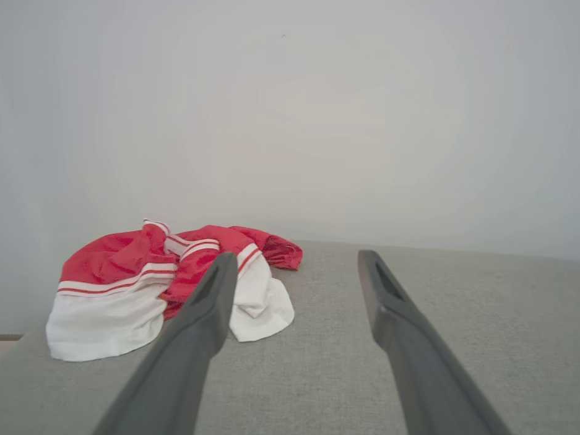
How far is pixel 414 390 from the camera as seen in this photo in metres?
0.06

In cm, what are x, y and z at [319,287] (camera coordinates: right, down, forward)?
(3.6, 8.7, 38.3)

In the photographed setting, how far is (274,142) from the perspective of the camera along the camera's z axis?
0.61 metres

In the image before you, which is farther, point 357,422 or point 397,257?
point 397,257

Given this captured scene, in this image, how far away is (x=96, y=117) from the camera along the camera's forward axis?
607 mm

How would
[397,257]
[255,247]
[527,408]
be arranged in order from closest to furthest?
[527,408] → [255,247] → [397,257]

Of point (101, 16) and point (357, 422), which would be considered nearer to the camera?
point (357, 422)

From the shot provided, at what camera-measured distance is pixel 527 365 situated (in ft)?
0.89

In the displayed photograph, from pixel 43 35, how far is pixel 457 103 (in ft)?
2.56

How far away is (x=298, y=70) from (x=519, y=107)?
43.4 cm

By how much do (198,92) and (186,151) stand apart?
0.12 metres

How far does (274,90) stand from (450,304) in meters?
0.46

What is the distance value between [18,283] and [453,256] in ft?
3.03

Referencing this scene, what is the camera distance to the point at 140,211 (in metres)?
0.69

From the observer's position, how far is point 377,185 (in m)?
0.64

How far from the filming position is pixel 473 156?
0.60 metres

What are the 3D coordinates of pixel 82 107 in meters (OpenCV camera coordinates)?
(-0.409, -0.216, 0.600)

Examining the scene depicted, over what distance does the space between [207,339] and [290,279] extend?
32.7 centimetres

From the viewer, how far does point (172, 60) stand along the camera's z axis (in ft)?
1.82

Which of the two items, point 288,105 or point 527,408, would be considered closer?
point 527,408

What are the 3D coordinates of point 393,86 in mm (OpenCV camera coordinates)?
(194, -247, 555)

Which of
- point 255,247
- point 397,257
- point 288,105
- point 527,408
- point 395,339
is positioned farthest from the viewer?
point 288,105

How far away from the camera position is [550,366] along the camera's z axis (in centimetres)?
26.7
